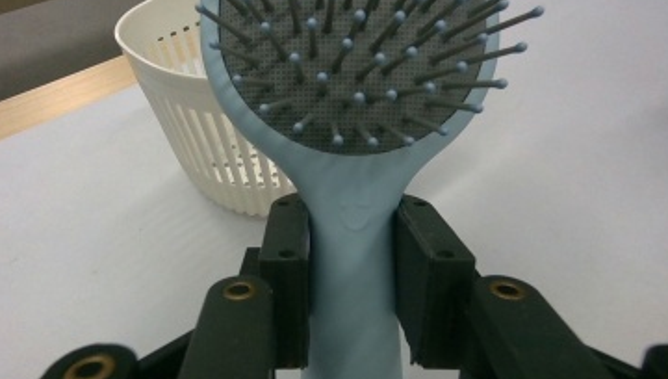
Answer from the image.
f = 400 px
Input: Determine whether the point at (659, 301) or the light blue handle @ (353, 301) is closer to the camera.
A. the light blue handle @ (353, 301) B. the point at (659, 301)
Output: A
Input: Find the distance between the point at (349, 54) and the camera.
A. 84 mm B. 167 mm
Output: A
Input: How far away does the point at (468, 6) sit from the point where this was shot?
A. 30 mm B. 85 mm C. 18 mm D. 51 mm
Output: B
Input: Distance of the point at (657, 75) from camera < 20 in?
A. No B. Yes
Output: B
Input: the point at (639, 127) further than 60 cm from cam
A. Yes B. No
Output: B
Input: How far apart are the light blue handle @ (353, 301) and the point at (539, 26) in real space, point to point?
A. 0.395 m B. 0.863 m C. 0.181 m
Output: A
